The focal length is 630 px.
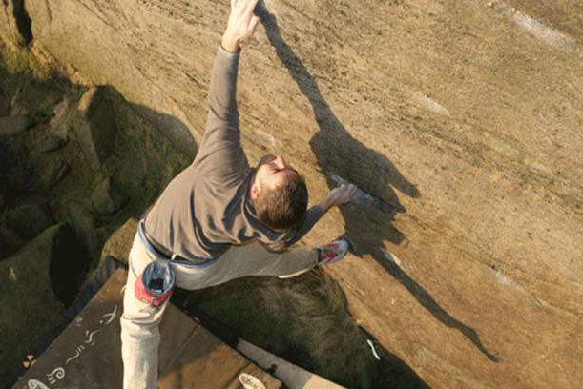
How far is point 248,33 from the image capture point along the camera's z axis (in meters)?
3.23

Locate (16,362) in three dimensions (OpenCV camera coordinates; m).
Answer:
(-2.07, 1.27, 4.60)

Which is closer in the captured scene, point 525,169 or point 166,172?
point 525,169

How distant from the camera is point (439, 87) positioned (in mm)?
3114

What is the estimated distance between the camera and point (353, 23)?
315 cm

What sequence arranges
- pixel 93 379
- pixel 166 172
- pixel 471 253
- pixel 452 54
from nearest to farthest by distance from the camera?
pixel 452 54
pixel 471 253
pixel 93 379
pixel 166 172

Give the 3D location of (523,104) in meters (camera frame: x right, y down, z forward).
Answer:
(1.07, -0.42, 2.94)

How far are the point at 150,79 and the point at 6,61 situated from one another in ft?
6.31

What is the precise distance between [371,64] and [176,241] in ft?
4.66

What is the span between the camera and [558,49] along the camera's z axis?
108 inches

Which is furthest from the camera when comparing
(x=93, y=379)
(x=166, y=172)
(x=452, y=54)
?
(x=166, y=172)

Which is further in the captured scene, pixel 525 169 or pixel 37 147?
pixel 37 147

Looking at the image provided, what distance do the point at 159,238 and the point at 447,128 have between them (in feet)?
5.50

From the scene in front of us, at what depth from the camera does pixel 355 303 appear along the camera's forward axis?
15.8 feet

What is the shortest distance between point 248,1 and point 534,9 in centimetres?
144

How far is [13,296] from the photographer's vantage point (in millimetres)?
4648

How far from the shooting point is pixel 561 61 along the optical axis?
2.75 meters

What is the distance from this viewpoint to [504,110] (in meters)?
3.00

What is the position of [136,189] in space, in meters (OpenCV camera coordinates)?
(-1.32, -0.04, 5.30)

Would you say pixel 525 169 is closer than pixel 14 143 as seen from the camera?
Yes

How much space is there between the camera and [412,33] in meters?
3.02

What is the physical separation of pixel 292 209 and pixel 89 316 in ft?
7.25

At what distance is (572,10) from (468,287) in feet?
5.83
